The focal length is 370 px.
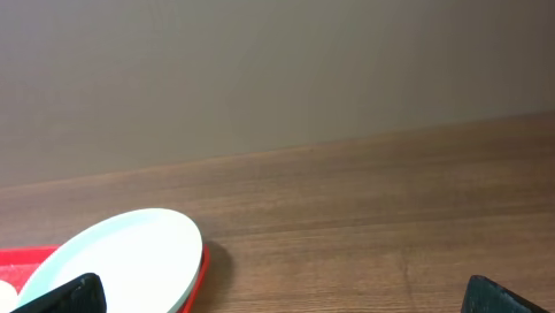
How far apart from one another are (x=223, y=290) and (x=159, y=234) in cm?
11.3

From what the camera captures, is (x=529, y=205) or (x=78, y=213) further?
(x=78, y=213)

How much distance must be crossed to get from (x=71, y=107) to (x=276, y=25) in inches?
14.54

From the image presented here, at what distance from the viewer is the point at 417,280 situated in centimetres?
32.8

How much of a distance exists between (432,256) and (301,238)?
0.135 m

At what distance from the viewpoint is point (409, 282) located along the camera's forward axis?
32.8 centimetres

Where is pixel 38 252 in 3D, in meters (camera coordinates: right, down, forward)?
(-0.289, 0.116, 0.454)

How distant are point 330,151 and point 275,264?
25.9cm

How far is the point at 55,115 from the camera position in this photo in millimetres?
637

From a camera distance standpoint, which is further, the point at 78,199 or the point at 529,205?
the point at 78,199

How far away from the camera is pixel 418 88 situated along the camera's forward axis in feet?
1.916

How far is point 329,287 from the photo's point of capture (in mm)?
341

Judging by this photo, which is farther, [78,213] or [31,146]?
[31,146]

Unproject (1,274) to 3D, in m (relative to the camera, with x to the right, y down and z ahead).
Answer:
(-0.329, 0.141, 0.447)

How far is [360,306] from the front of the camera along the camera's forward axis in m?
0.315

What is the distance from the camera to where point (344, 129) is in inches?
24.44

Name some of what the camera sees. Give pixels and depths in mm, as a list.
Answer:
- plate [126,260]: 407 mm

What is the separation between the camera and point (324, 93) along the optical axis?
23.47 inches
